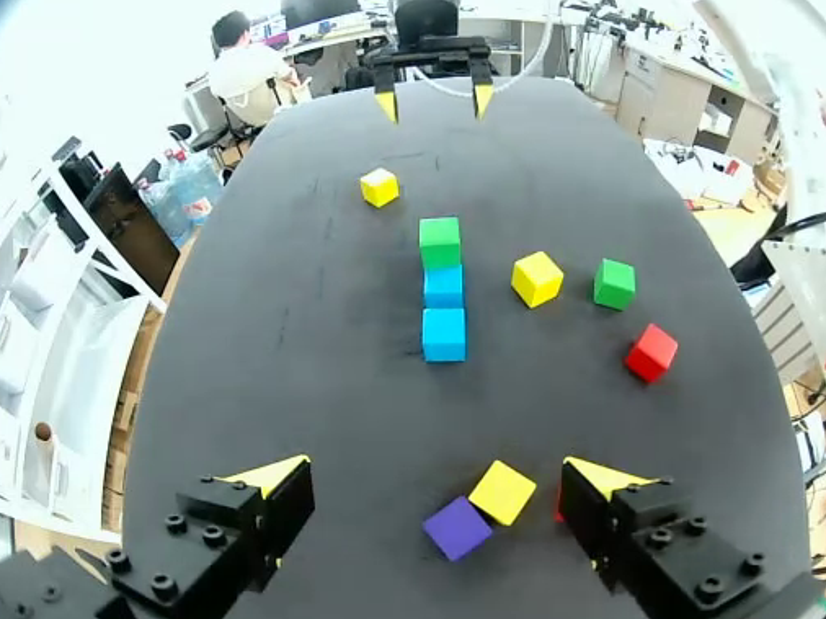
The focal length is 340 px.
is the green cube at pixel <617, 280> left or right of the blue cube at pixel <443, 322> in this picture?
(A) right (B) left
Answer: A
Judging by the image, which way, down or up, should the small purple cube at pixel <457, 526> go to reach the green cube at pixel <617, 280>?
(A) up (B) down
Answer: A
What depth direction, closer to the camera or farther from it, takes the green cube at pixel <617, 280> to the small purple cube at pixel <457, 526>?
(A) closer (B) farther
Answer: A
